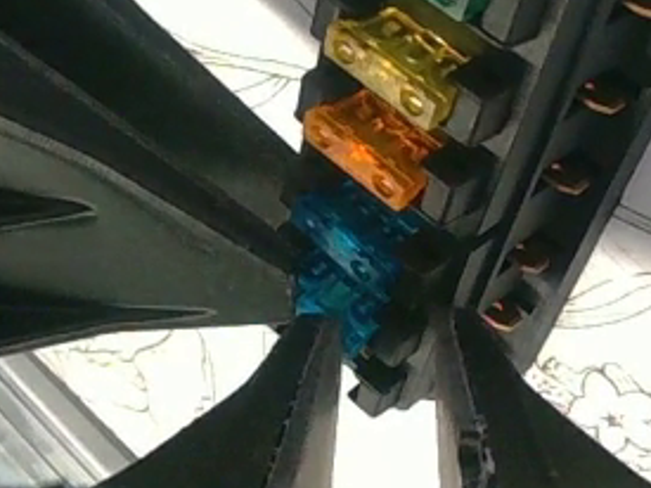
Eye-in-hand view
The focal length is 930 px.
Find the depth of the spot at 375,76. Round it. The spot at 375,76 sits about 5 inches away.
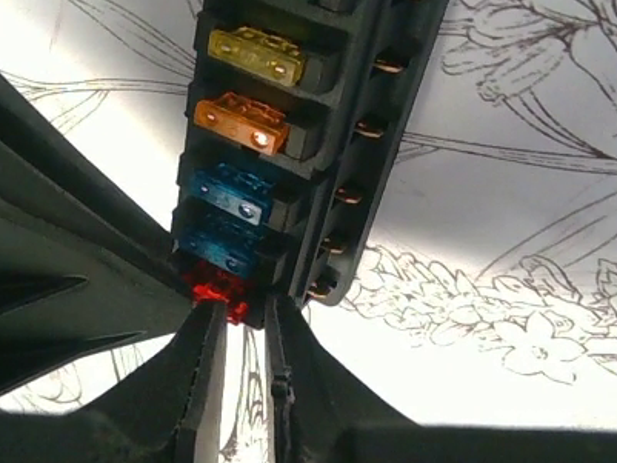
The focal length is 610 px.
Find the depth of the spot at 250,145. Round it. The spot at 250,145 sits about 5 inches away.
